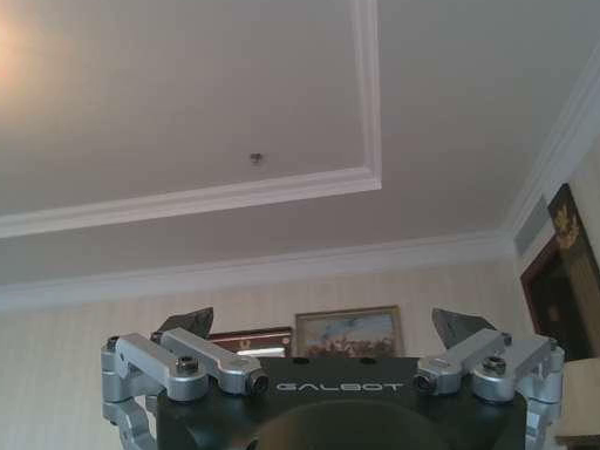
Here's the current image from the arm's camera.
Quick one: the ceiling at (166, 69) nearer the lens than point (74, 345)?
Yep

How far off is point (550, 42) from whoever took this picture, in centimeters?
191.5 cm

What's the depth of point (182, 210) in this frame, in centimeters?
308.0 cm

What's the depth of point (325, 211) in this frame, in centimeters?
319.3 cm

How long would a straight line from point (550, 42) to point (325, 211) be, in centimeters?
170.2 cm

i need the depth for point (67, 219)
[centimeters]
318.5 cm

